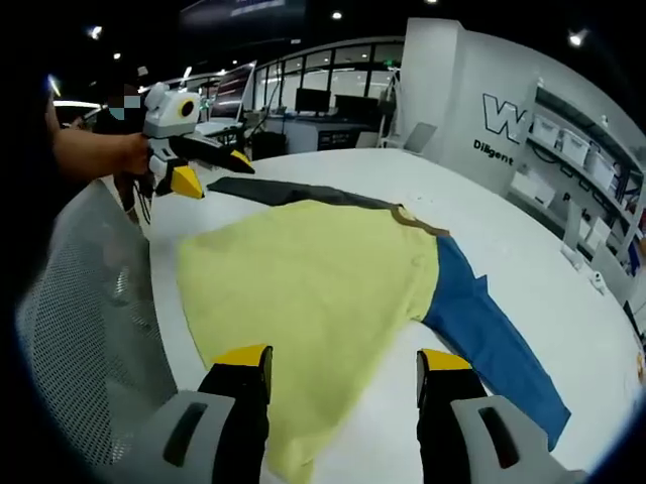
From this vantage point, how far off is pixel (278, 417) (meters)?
About 0.133m from the camera.
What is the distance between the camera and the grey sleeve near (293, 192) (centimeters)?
I'd say 45.5cm.
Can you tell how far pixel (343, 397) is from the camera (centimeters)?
Its depth is about 15.4cm.
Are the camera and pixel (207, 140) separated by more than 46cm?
No.
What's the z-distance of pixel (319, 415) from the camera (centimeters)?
The depth is 13.9cm.
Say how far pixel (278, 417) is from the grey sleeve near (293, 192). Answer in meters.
Approximately 0.423m.
